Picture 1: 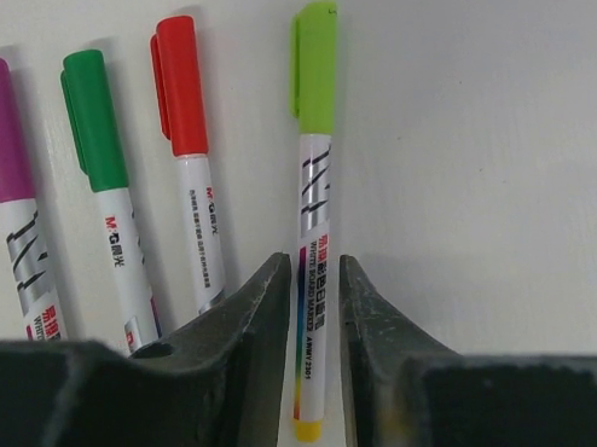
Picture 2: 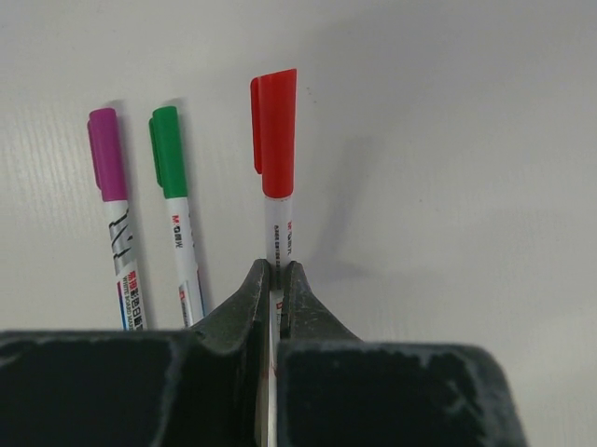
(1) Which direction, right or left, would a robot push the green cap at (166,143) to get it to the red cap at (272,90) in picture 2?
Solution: Right
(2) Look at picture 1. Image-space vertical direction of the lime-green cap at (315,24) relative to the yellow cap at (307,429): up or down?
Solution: Up
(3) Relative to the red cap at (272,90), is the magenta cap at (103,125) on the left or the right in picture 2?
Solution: Left
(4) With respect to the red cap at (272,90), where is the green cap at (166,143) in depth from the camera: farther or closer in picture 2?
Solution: Farther
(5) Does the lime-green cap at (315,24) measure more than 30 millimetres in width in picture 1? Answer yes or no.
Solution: No
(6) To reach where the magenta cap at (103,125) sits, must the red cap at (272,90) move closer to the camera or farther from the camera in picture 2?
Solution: Farther
